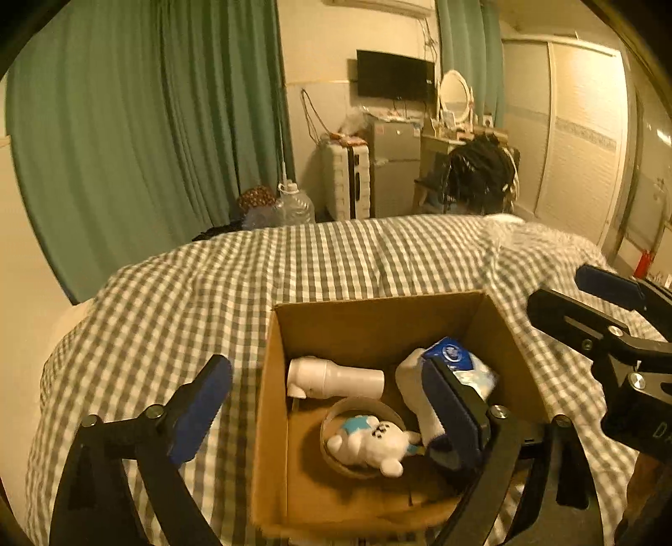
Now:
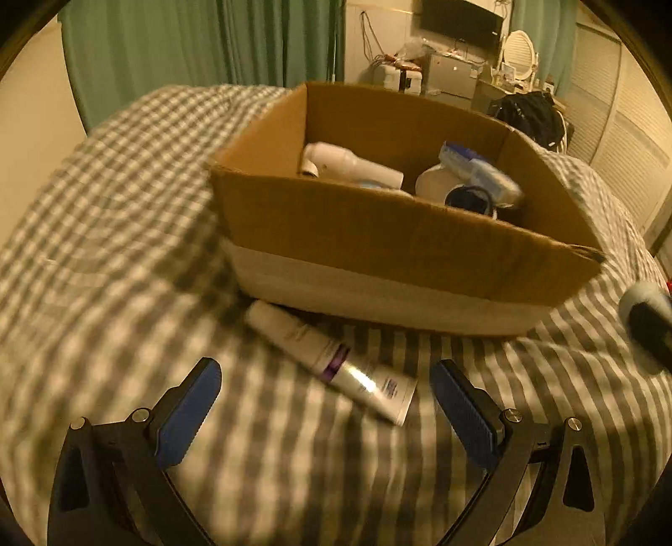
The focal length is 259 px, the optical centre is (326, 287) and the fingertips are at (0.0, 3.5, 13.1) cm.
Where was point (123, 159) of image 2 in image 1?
[106, 375]
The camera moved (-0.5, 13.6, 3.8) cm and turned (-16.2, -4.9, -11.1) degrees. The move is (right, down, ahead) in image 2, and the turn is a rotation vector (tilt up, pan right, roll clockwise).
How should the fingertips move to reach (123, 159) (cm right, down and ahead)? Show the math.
In image 1: (106, 375)
Lens distortion: too large to triangulate
Estimated depth ≈ 16.4 cm
Right of the camera ≈ -19.2 cm
Down from the camera ≈ -12.0 cm
From the fingertips = (right, down, depth) - fingertips = (-19.2, -12.0, 16.4) - (0.0, 3.5, 13.1) = (-19.2, -15.5, 3.3) cm
Between the fingers? no
